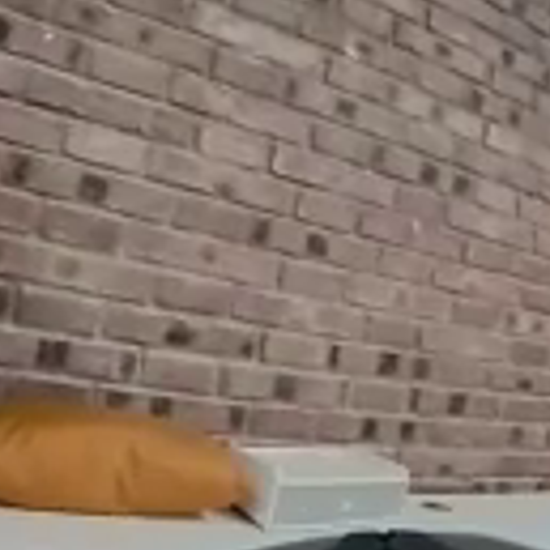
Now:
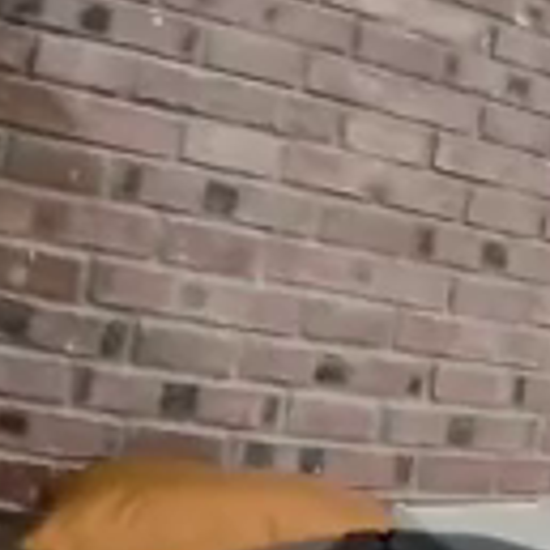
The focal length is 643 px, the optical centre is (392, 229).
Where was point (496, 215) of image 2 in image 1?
[321, 213]
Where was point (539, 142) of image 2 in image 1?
[359, 155]
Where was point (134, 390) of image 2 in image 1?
[14, 345]
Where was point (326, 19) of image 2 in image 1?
[189, 43]
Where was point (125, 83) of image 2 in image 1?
[19, 86]
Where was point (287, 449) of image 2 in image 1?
[141, 398]
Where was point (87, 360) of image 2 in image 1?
out of view
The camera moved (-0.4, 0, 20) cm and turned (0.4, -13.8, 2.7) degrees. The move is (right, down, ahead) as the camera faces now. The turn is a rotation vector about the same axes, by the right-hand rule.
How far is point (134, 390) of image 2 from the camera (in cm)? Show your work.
In image 1: (14, 345)
Lens distortion: too large to triangulate
Estimated depth ~ 69.2 cm
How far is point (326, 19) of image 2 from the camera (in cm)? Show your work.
In image 1: (189, 43)
Lens distortion: too large to triangulate
Estimated depth ~ 79.5 cm
